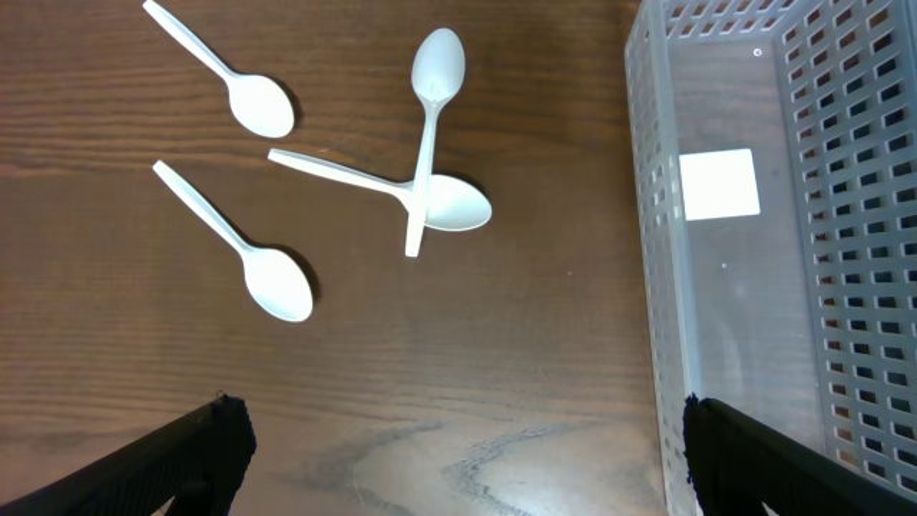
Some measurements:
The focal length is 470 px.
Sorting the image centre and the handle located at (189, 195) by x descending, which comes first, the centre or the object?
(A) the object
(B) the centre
(B) the centre
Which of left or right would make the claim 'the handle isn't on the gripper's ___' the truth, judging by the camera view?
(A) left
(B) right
(B) right
